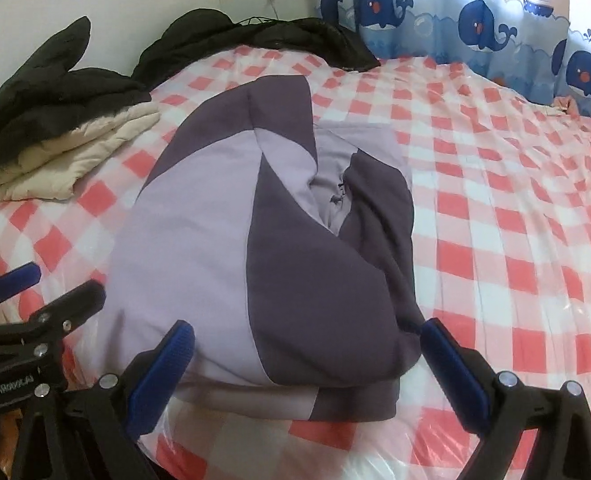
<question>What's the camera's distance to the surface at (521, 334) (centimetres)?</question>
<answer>Its depth is about 23.5 centimetres.</answer>
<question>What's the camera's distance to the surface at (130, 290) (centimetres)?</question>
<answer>Its depth is about 17.8 centimetres.</answer>
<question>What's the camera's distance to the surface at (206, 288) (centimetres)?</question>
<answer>Its depth is about 16.3 centimetres.</answer>
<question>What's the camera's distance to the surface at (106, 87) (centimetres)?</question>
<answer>Its depth is about 34.9 centimetres.</answer>
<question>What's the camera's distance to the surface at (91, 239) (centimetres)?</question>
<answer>Its depth is about 32.9 centimetres.</answer>
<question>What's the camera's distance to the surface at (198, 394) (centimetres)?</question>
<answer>Its depth is about 20.4 centimetres.</answer>
